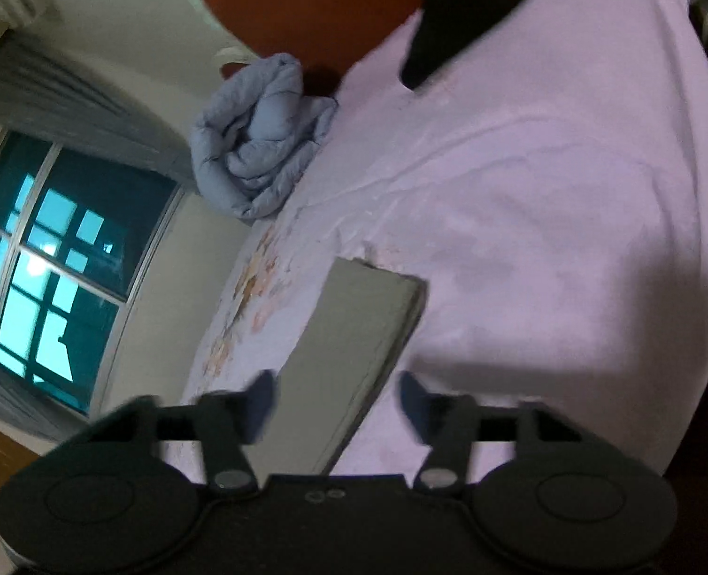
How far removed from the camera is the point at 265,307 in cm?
61.6

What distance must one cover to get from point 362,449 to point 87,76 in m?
2.377

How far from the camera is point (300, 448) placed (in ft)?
0.896

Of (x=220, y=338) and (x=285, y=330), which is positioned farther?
(x=220, y=338)

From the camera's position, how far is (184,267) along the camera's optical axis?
176.6 cm

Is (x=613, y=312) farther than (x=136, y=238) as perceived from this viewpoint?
No

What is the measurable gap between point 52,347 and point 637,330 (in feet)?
8.064

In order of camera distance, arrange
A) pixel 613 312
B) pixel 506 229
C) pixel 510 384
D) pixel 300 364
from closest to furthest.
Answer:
pixel 613 312 < pixel 510 384 < pixel 506 229 < pixel 300 364

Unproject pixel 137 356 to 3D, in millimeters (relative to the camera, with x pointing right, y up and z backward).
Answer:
(-1224, -386, -1690)

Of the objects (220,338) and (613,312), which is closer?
(613,312)

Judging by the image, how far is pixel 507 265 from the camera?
186mm

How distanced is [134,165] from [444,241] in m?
1.917

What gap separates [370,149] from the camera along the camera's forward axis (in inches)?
19.73

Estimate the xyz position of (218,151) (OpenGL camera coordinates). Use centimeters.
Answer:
(-35.3, 36.2, -82.8)

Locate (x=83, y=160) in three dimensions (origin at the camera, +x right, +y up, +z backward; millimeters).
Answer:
(-1586, 776, -1516)

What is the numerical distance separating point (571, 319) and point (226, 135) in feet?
3.101

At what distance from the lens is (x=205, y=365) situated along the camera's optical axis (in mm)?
943

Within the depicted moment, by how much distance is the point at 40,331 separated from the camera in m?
1.500

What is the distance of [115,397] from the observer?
64.76 inches

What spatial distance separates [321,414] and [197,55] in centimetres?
158.2

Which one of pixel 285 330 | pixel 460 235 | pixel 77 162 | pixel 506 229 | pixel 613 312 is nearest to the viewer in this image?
pixel 613 312

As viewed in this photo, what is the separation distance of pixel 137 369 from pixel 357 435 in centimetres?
195.1

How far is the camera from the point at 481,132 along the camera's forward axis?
0.860 feet
